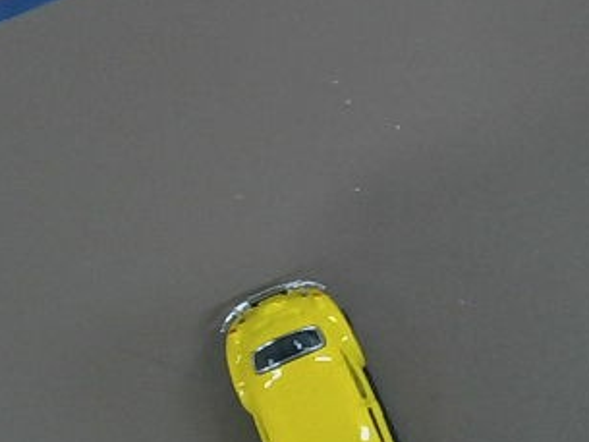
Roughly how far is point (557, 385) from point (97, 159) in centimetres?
20.1

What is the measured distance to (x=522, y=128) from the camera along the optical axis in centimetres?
35.3

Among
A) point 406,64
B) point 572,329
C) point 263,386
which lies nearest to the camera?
point 263,386

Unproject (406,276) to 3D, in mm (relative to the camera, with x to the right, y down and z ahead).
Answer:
(44, 22, 346)

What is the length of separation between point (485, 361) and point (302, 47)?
0.14m

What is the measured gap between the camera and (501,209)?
0.35 metres

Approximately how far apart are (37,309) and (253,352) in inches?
3.65

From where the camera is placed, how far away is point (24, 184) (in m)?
0.36

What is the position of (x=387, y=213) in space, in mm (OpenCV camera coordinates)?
(37, -3, 350)

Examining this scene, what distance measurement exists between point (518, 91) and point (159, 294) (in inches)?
6.45

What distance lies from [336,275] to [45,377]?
0.12 metres

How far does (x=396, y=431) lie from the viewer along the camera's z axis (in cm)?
33.6

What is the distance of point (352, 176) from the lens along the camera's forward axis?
1.161ft

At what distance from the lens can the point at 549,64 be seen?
356 millimetres

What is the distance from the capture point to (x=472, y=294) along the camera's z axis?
34.3cm

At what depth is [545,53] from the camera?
35.7 cm

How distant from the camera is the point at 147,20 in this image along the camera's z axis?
1.216 ft

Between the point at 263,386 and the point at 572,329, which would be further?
the point at 572,329

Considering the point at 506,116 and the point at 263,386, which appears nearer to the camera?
the point at 263,386

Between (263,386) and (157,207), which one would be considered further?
(157,207)

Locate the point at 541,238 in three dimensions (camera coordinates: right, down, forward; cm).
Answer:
(9.7, 0.7, 34.5)

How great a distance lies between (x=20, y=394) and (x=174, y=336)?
6.3 centimetres

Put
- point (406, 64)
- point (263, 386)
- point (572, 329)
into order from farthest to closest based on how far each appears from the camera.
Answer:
1. point (406, 64)
2. point (572, 329)
3. point (263, 386)
